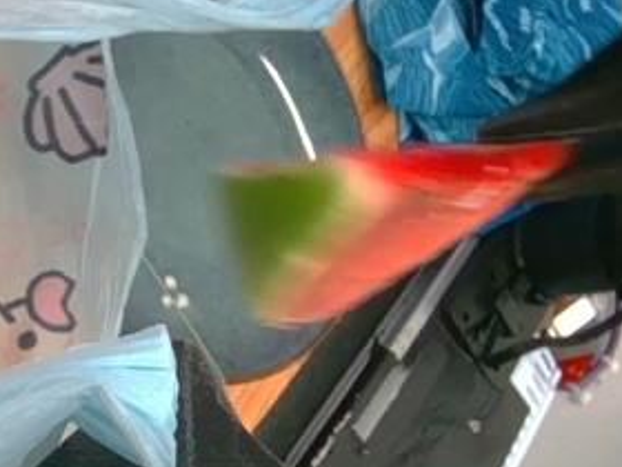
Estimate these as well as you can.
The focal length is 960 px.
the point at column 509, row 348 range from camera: 24 in
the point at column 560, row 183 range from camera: 12 in
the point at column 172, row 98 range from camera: 18 in
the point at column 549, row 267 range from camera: 24 in
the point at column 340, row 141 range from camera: 20 in
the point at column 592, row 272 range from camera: 24 in
